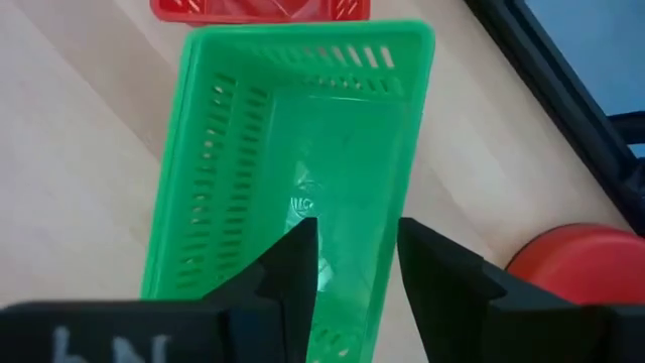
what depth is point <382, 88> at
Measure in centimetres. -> 16.7 cm
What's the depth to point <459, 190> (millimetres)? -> 245 mm
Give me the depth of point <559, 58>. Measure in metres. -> 0.234 m
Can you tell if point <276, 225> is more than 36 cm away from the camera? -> No
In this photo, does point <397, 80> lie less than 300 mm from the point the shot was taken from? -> Yes
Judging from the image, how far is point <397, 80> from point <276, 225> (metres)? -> 0.108 m
